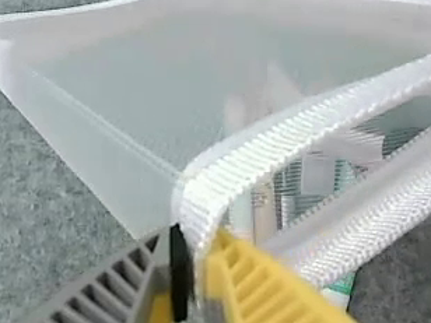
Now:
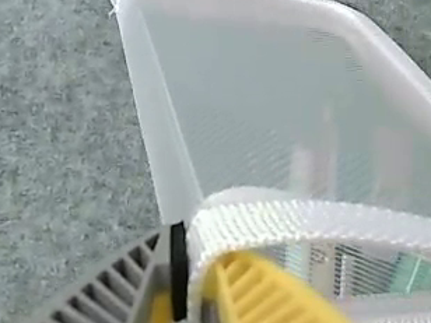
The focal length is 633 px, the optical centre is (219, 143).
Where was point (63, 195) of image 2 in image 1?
[9, 169]
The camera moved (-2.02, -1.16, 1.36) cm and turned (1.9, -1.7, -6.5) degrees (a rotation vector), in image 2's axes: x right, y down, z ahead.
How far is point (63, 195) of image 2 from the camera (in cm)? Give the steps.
In image 1: (9, 169)
Lens distortion: small
Corrected for the turn = (9, 169) rotated by (-1.9, 1.7, 6.5) degrees = (27, 167)
Shift in x = 27 - 63 = -36 px
Pixels from centre = 27 - 219 = -192 px
Depth = (focal length * move right - pixels from centre * move ahead) / shift = (633 * (-2.02) - (-192) * 1.36) / (-36) = (-1278.66 - (-261.12)) / (-36) = -1017.54 / (-36) = 28.3 cm
